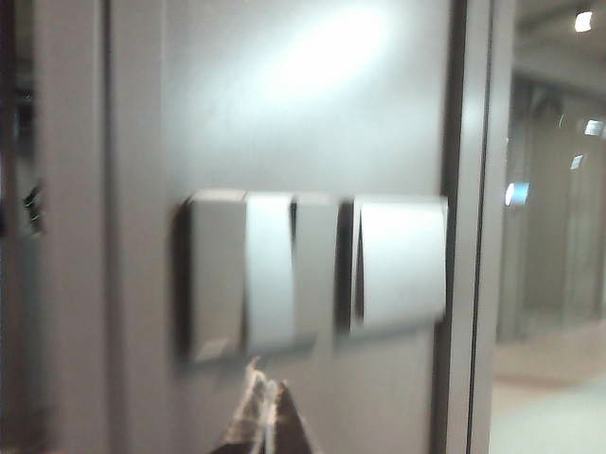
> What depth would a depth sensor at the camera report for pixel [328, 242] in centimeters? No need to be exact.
~27 cm
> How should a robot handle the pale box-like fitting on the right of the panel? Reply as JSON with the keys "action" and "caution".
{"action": "approach slowly and touch it gently", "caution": "it appears fixed to the panel, so do not pull hard on it"}
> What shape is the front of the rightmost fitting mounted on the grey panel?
Its front is roughly rectangular.
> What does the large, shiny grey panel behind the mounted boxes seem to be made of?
Metal, possibly painted
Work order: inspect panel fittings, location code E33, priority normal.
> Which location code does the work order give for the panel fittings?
Location code E33
